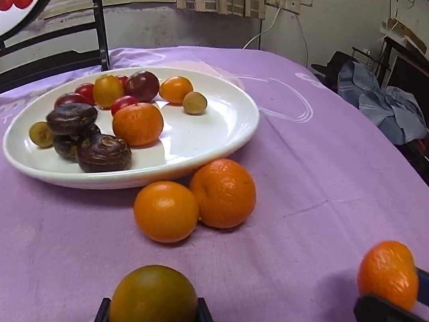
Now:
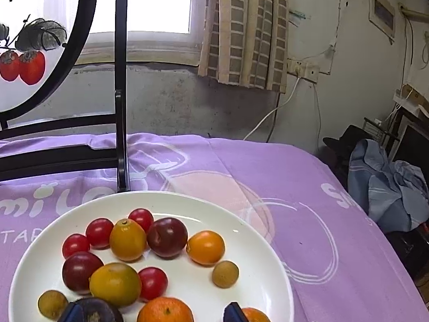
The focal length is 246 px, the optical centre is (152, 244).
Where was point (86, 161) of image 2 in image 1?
[74, 62]
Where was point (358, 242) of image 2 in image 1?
[335, 109]
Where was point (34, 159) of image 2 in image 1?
[28, 69]
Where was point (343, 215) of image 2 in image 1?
[317, 91]
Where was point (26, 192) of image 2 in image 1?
[23, 96]
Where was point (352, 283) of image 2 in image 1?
[330, 129]
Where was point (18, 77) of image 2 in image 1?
[13, 5]
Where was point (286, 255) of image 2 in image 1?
[257, 102]
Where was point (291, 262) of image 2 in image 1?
[261, 105]
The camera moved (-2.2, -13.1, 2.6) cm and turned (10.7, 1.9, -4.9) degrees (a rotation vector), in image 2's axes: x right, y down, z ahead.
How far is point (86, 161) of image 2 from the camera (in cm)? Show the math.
In image 1: (74, 62)
Lens distortion: too large to triangulate
Estimated depth ≈ 33.4 cm
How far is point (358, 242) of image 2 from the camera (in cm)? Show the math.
In image 1: (335, 109)
Lens distortion: too large to triangulate
Estimated depth ≈ 27.9 cm
